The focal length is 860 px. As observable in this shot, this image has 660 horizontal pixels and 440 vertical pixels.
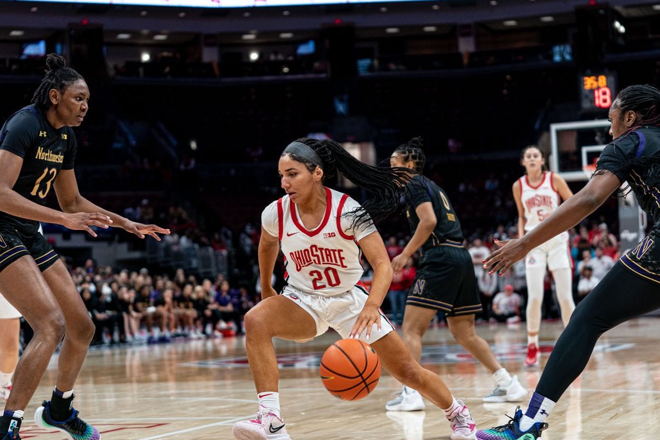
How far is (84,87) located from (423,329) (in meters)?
3.33

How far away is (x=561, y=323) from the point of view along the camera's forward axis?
59.8 ft

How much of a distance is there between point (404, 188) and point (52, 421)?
2.64 m

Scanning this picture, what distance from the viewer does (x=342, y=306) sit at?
5.06 metres

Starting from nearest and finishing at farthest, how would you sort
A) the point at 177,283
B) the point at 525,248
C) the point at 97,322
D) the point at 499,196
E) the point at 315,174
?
1. the point at 525,248
2. the point at 315,174
3. the point at 97,322
4. the point at 177,283
5. the point at 499,196

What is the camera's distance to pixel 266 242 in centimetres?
524

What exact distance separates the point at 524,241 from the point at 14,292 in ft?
9.48

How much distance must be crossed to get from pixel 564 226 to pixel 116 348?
13.5 metres

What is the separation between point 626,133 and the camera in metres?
4.32

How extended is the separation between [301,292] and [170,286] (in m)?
14.1

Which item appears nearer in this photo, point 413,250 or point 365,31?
point 413,250

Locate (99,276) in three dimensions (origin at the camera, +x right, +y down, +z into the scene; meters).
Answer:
(-4.92, 1.20, 18.31)

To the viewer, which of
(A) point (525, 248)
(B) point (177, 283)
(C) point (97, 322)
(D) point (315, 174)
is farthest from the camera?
(B) point (177, 283)

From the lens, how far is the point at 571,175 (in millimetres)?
20560

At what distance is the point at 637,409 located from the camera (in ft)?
20.0

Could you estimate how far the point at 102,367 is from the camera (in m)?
11.8

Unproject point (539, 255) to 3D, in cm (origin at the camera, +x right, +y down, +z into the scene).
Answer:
(244, 41, 1005)

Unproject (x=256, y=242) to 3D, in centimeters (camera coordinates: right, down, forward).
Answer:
(-230, 70, 2687)

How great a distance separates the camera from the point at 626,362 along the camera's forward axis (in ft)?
31.2

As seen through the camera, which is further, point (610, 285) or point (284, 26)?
point (284, 26)

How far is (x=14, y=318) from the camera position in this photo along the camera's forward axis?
26.8 ft

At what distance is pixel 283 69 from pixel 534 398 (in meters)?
32.0
